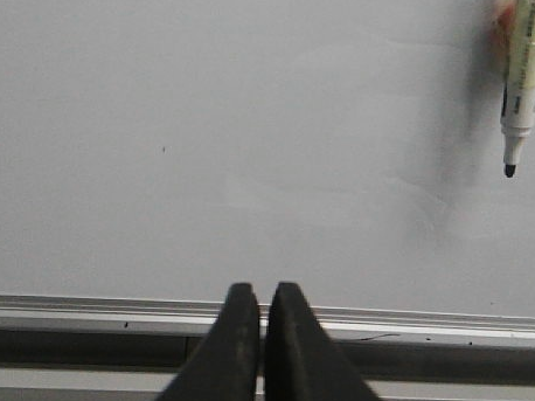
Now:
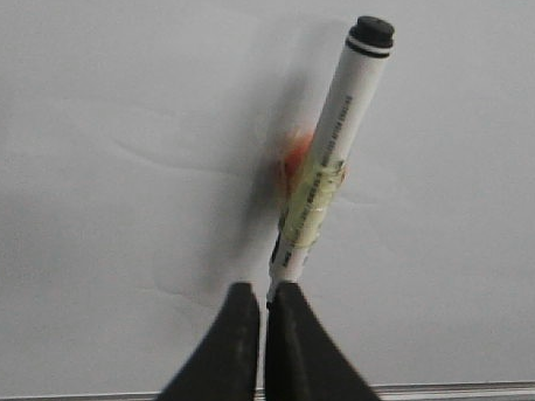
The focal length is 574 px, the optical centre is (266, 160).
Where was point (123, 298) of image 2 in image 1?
[370, 186]
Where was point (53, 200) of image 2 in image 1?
[311, 77]
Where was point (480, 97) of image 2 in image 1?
out of view
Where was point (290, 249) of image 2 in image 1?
[519, 93]
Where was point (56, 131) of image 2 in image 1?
[312, 10]
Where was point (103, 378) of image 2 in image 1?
[358, 287]
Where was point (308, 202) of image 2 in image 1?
[528, 37]
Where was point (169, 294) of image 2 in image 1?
[410, 181]
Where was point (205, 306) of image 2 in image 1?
[443, 199]
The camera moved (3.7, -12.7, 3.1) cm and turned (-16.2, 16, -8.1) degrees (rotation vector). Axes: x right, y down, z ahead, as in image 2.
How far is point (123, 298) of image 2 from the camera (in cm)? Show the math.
In image 1: (370, 186)
Lens distortion: small
Corrected for the turn = (370, 186) rotated by (16.2, -16, 8.1) degrees = (215, 24)
Shift in y = 24 - 298 = -274 px
Pixels from centre = 24 - 160 = -136 px
Depth = (focal length · move down - pixels from centre · move ahead) / shift = (574 · (-12.7) - (-136) · 3.1) / (-274) = (-7289.8 - (-421.6)) / (-274) = -6868.2 / (-274) = 25.1 cm
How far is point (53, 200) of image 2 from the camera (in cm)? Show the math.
In image 1: (311, 77)
Lens distortion: small
Corrected for the turn = (311, 77) rotated by (16.2, -16, 8.1) degrees = (170, -108)
Shift in y = -108 - 200 = -308 px
Pixels from centre = -108 - 160 = -268 px
Depth = (focal length · move down - pixels from centre · move ahead) / shift = (574 · (-12.7) - (-268) · 3.1) / (-308) = (-7289.8 - (-830.8)) / (-308) = -6459 / (-308) = 21.0 cm
